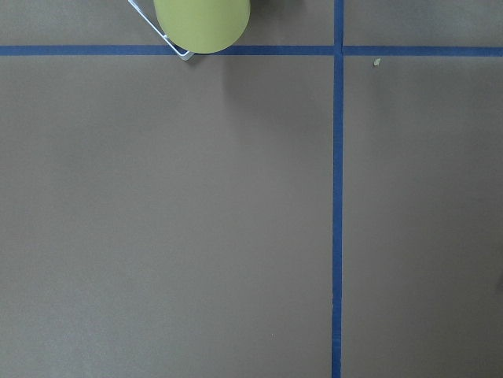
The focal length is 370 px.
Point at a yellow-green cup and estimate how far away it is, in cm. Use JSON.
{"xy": [203, 27], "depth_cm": 25.9}
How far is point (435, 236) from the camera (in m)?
0.38
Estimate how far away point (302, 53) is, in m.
0.37
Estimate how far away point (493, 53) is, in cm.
37.7
